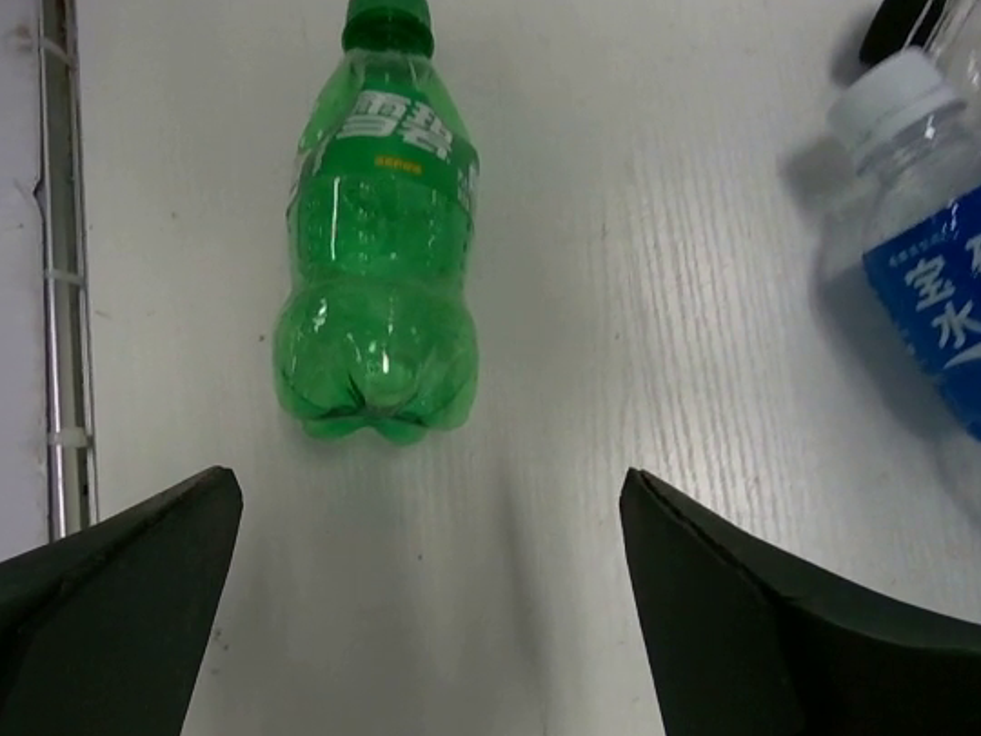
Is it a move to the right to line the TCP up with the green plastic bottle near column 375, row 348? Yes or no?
No.
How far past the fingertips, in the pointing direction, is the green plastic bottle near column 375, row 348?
Something like 0.057 m.
